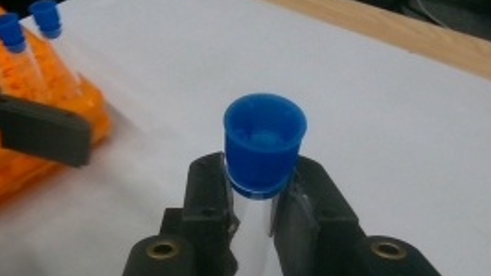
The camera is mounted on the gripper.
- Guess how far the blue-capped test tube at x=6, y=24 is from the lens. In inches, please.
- Around 9.1 inches
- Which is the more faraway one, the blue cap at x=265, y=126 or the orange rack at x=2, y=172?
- The orange rack
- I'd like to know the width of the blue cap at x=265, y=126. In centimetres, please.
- Around 1.4 centimetres
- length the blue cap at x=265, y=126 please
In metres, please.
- Around 0.021 metres
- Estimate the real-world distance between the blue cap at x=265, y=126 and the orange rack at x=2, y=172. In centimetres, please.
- Around 24.9 centimetres
